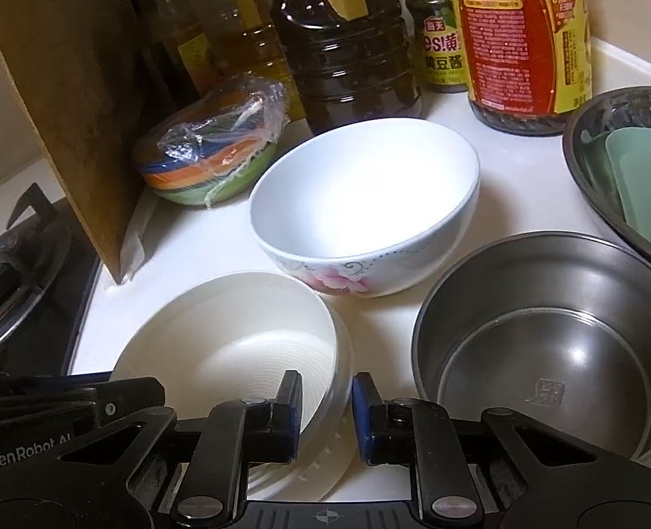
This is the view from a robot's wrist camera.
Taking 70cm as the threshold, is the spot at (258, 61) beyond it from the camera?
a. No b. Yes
a.
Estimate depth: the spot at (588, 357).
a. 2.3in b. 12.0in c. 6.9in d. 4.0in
c.
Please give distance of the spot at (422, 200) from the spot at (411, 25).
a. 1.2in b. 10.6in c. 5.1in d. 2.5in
b.
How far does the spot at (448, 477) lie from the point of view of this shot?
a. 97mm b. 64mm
b.
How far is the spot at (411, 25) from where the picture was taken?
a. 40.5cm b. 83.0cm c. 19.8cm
a.
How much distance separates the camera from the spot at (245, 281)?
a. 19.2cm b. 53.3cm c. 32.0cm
a.
